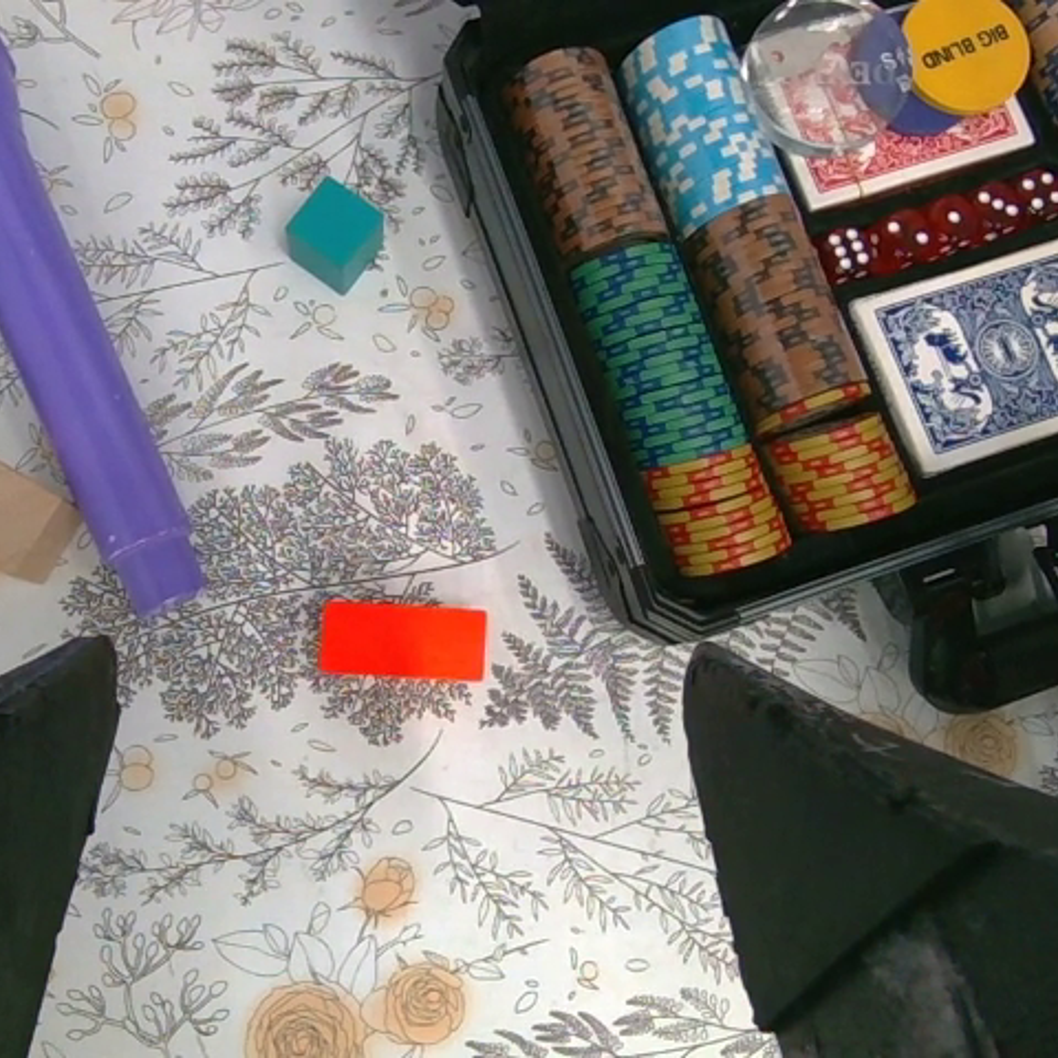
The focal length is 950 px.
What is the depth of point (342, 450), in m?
0.339
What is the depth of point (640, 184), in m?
0.310
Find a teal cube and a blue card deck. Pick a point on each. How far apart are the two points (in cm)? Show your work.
Teal cube: at (333, 232), depth ≈ 32.4 cm
Blue card deck: at (995, 342), depth ≈ 32.6 cm
Gap in the image plane ≈ 23.2 cm
Depth gap = 32.6 - 32.4 = 0.2 cm
Total distance = sqrt(gap in the image plane^2 + depth gap^2) = sqrt(23.2^2 + 0.2^2) = 23.2 cm
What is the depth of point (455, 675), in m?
0.313
